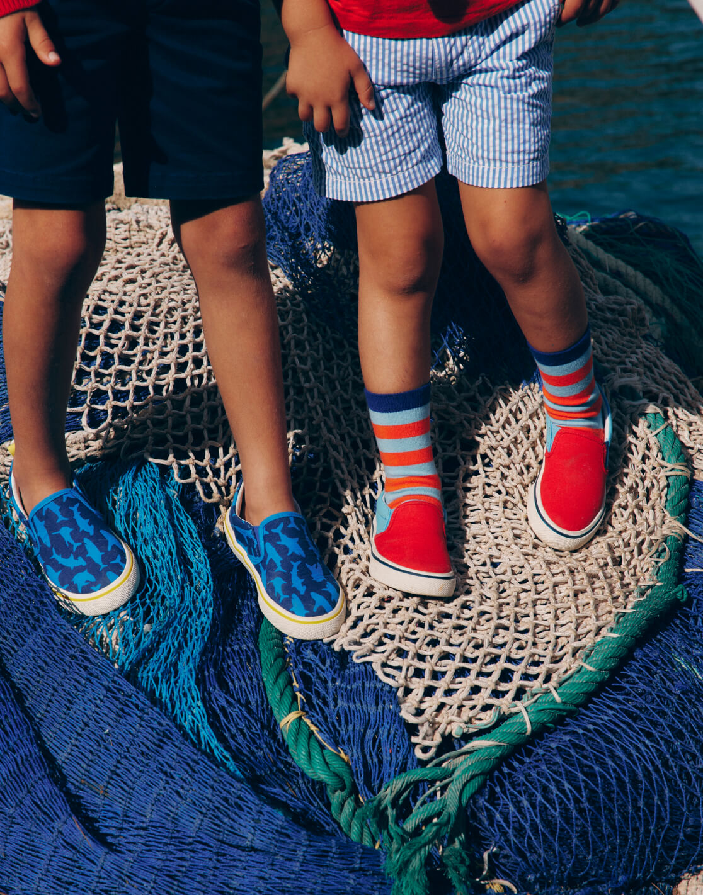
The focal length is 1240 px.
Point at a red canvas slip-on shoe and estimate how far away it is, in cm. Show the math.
Pixel: (571, 485)
Edge pixels: (554, 547), (603, 398)
Size in the image = sqrt((603 - 554)**2 + (547 - 398)**2) = 157 px
Physical size ~ 17.0 cm
Distance from the camera = focal length * physical size / size in the image = 1240 * 17.0 / 157 = 134.3 cm
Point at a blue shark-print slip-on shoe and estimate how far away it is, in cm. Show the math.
Pixel: (288, 572)
Edge pixels: (235, 495), (331, 634)
Size in the image = sqrt((331 - 235)**2 + (634 - 495)**2) = 169 px
Physical size ~ 17.1 cm
Distance from the camera = focal length * physical size / size in the image = 1240 * 17.1 / 169 = 125.5 cm
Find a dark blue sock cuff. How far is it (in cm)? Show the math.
Pixel: (564, 354)
Edge pixels: (537, 360), (590, 343)
Size in the image = sqrt((590 - 537)**2 + (360 - 343)**2) = 56 px
Physical size ~ 6.1 cm
Distance from the camera = focal length * physical size / size in the image = 1240 * 6.1 / 56 = 135.1 cm
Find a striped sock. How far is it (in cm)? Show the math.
Pixel: (405, 445)
Edge pixels: (396, 394), (416, 500)
Size in the image = sqrt((416 - 396)**2 + (500 - 394)**2) = 108 px
Physical size ~ 11.4 cm
Distance from the camera = focal length * physical size / size in the image = 1240 * 11.4 / 108 = 130.9 cm
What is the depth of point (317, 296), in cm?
151.5
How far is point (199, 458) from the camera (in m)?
1.420
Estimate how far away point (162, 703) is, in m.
1.239
